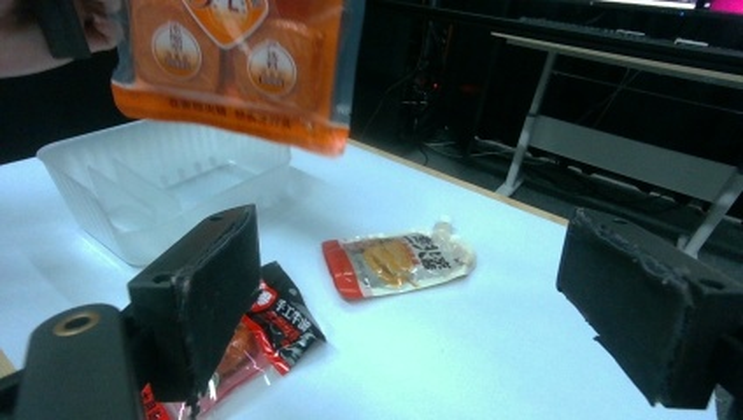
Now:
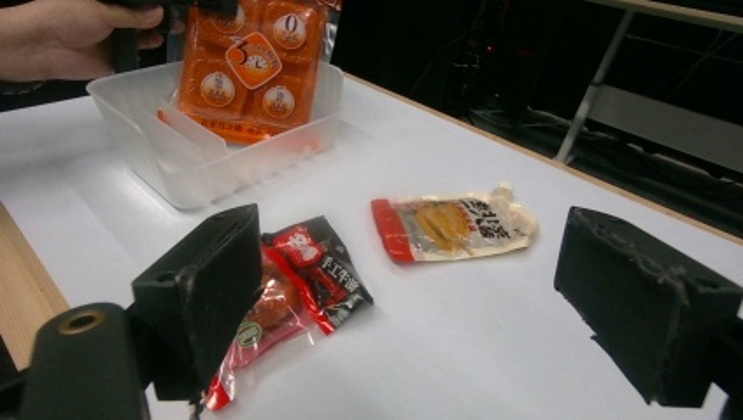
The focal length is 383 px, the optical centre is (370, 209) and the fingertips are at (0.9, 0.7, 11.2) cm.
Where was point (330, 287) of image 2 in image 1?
[284, 329]
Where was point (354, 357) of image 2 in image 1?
[310, 393]
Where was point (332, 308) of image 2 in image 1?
[286, 349]
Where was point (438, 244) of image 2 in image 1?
[385, 279]
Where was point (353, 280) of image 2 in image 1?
[305, 320]
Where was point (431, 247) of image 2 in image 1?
[379, 282]
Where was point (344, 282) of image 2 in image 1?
[297, 323]
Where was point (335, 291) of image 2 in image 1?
[289, 331]
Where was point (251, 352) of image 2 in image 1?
[209, 400]
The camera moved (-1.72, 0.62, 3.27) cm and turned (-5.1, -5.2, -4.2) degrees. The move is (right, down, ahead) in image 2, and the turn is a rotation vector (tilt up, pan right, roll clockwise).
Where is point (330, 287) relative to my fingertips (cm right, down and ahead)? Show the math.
Match in image 1: (284, 329)
Lens distortion: small
With the camera's turn undone = (284, 329) rotated by (5.1, 5.2, 4.2) degrees = (314, 286)
Parallax in x = 314 - 330 = -16 px
Pixels from centre = 314 - 370 = -56 px
Depth = (focal length * move right - pixels from centre * move ahead) / parallax = (383 * (-1.72) - (-56) * 3.27) / (-16) = (-658.76 - (-183.12)) / (-16) = -475.64 / (-16) = 29.7 cm
Right of the camera ≈ -3.2 cm
Down from the camera ≈ 6.2 cm
Offset = (right, down, depth) - fingertips = (-3.2, 6.2, 29.7) - (0.9, 0.7, 11.2) = (-4.1, 5.5, 18.5) cm
Would the fingertips close on that exact spot? no
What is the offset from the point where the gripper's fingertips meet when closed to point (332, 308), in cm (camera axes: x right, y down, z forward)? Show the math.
Match in image 1: (286, 349)
Lens distortion: small
With the camera's turn undone = (286, 349) rotated by (5.1, 5.2, 4.2) degrees = (315, 305)
Parallax in x = 315 - 332 = -17 px
Pixels from centre = 315 - 370 = -55 px
Depth = (focal length * move right - pixels from centre * move ahead) / parallax = (383 * (-1.72) - (-55) * 3.27) / (-17) = (-658.76 - (-179.85)) / (-17) = -478.91 / (-17) = 28.2 cm
Right of the camera ≈ -2.9 cm
Down from the camera ≈ 7.4 cm
Offset = (right, down, depth) - fingertips = (-2.9, 7.4, 28.2) - (0.9, 0.7, 11.2) = (-3.8, 6.7, 17.0) cm
Would the fingertips close on that exact spot? no
